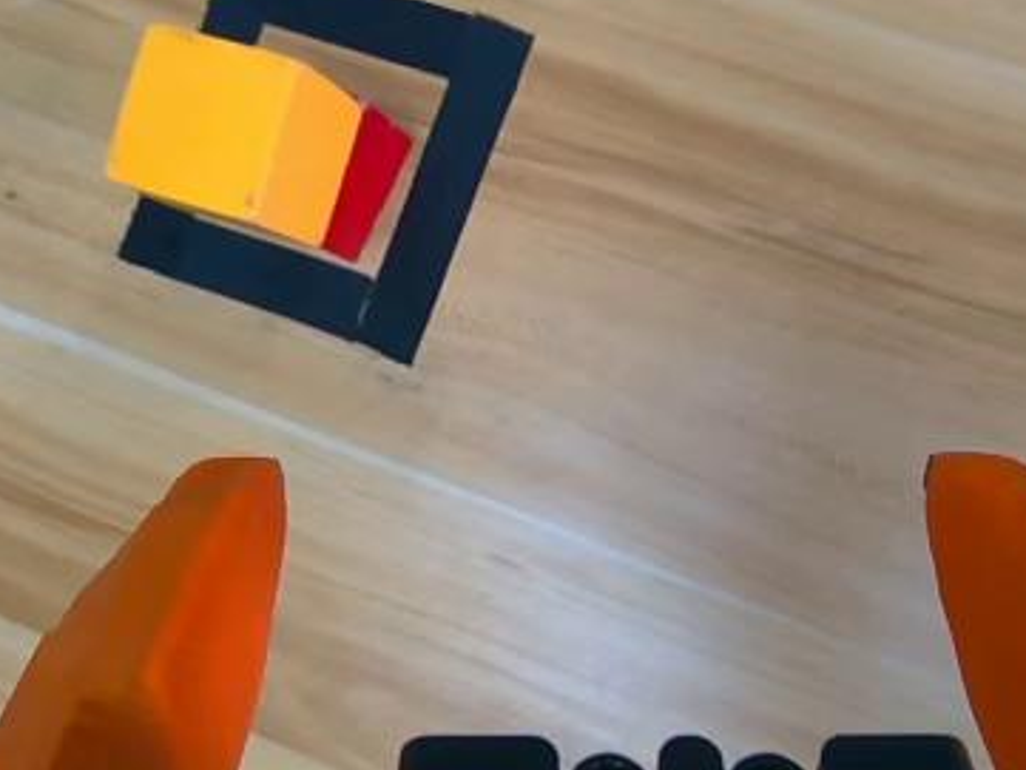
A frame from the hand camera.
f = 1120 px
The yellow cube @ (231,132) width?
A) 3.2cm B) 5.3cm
B) 5.3cm
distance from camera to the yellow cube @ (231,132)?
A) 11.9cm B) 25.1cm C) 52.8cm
B) 25.1cm
